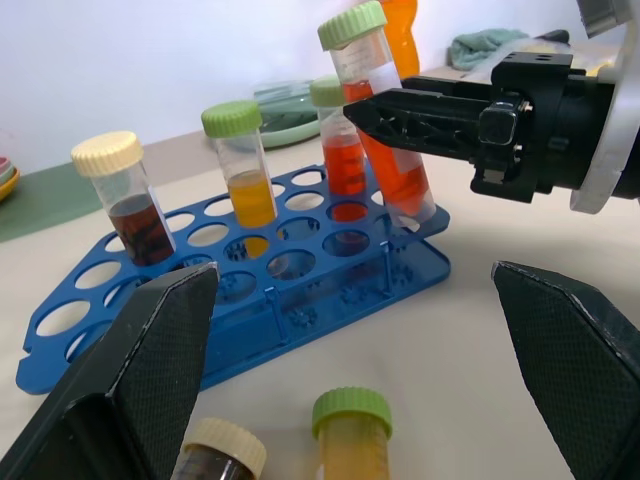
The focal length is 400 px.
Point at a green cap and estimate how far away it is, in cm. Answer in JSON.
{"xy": [350, 399], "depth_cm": 16.3}
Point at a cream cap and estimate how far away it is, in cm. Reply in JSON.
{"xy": [112, 152], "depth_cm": 20.3}
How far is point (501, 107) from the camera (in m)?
0.152
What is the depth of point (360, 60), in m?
0.193
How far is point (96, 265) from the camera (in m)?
0.255
